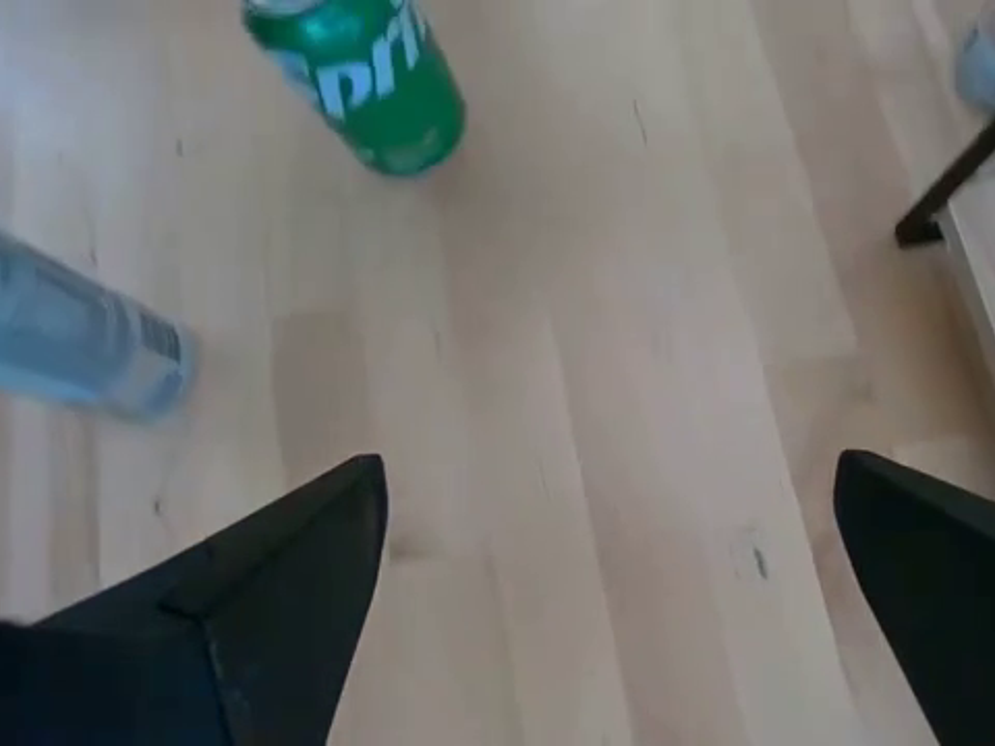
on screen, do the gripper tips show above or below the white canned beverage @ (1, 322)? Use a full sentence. In the image, the gripper tips are below the white canned beverage @ (1, 322).
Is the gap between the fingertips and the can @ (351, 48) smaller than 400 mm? yes
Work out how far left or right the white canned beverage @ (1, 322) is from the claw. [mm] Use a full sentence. The lateral move that lines the hand up with the white canned beverage @ (1, 322) is 199 mm to the left.
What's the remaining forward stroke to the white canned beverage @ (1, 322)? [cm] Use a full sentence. In the gripper's forward direction, the gap from the tips to the white canned beverage @ (1, 322) measures 12.4 cm.
